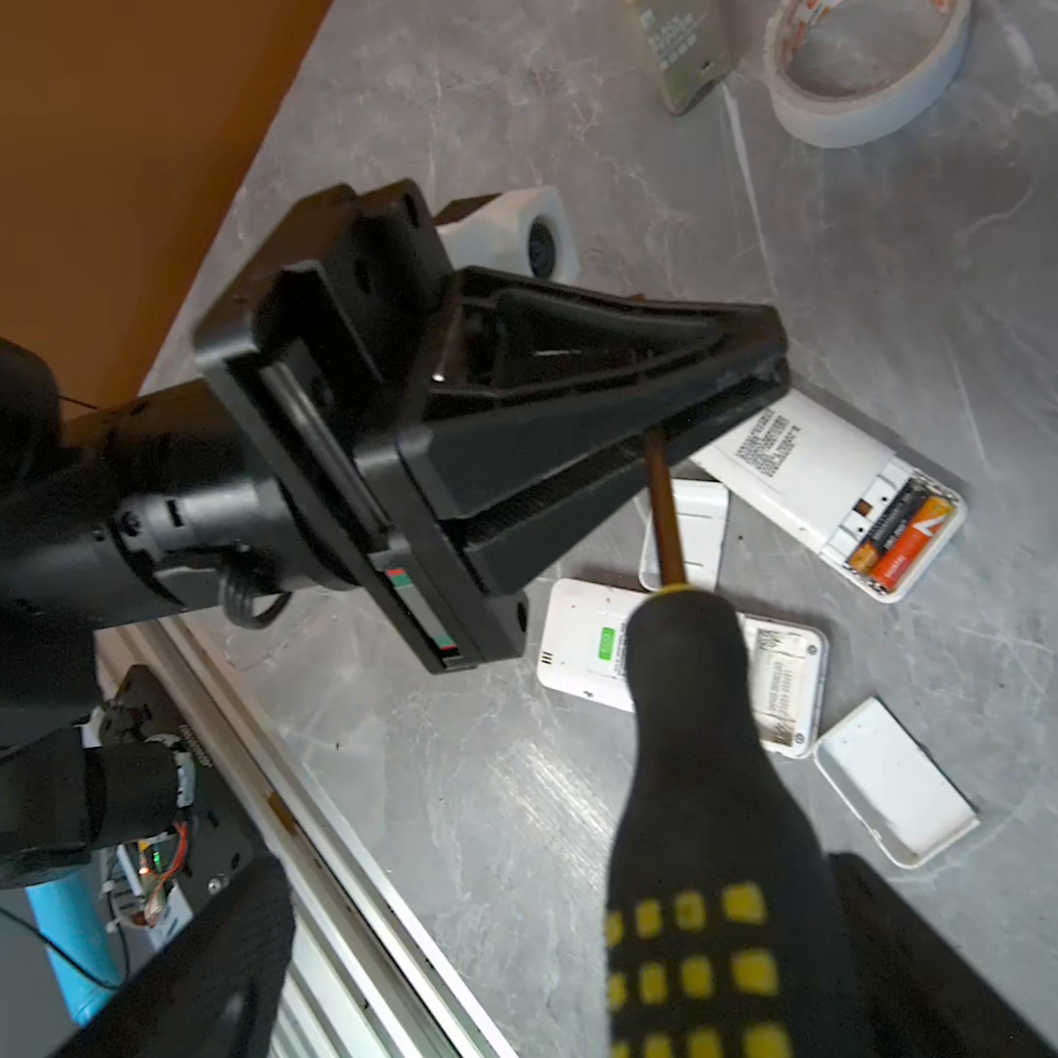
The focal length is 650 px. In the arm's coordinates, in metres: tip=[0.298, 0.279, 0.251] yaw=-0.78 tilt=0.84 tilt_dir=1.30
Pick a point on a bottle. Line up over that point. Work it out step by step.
Bottle: pixel (699, 65)
Spot straight below the gripper: (787, 752)
Gap right in the image ~ -0.013 m
Gap up in the image ~ 0.339 m
Image right, in the arm's axes = (cos(yaw), sin(yaw)) = (cos(-0.78), sin(-0.78)) = (0.711, -0.703)
Image up, in the arm's axes = (-sin(yaw), cos(yaw)) = (0.703, 0.711)
Move = gap right * image right + gap up * image up = -0.013 * (0.711, -0.703) + 0.339 * (0.703, 0.711) = (0.229, 0.250) m
Target = tip + move = (0.298, 0.279) + (0.229, 0.250) = (0.527, 0.529) m
Length of the move = sqrt(0.229**2 + 0.250**2) = 0.339 m
Lined up before moving (within 0.02 m)? 0.339 >= 0.02, so no
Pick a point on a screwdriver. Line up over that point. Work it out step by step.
Screwdriver: pixel (730, 971)
Spot straight below the gripper: (787, 752)
Gap right in the image ~ 0.032 m (as if seen from straight overhead; perspective puts the point's pixel left of the landing spot)
Gap up in the image ~ 0.002 m
Image right, in the arm's axes = (cos(yaw), sin(yaw)) = (cos(-0.78), sin(-0.78)) = (0.711, -0.703)
Image up, in the arm's axes = (-sin(yaw), cos(yaw)) = (0.703, 0.711)
Move = gap right * image right + gap up * image up = 0.032 * (0.711, -0.703) + 0.002 * (0.703, 0.711) = (0.024, -0.021) m
Target = tip + move = (0.298, 0.279) + (0.024, -0.021) = (0.322, 0.258) m
Length of the move = sqrt(0.024**2 + (-0.021)**2) = 0.032 m
Lined up before moving (within 0.02 m)? 0.032 >= 0.02, so no
